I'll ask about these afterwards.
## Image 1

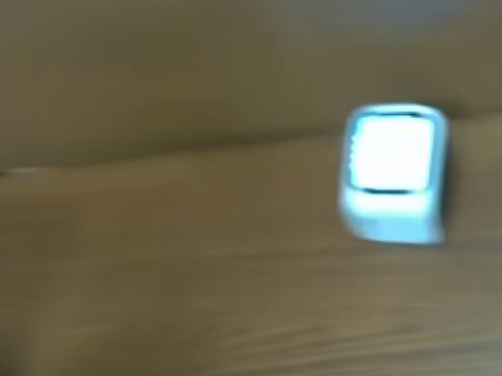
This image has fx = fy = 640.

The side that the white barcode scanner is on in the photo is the right.
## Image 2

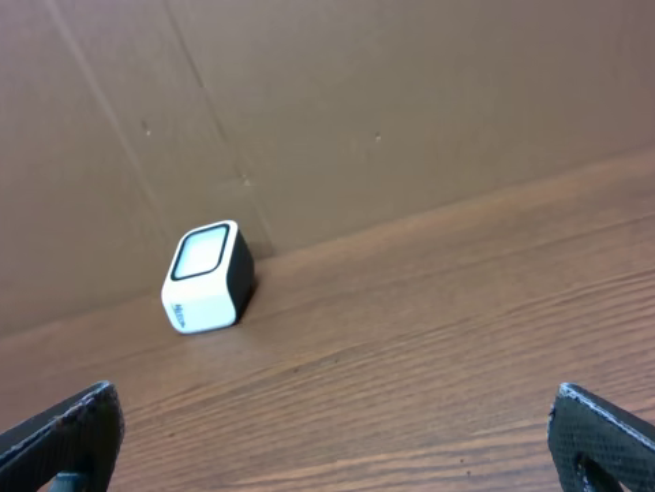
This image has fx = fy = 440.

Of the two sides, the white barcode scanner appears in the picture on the left.
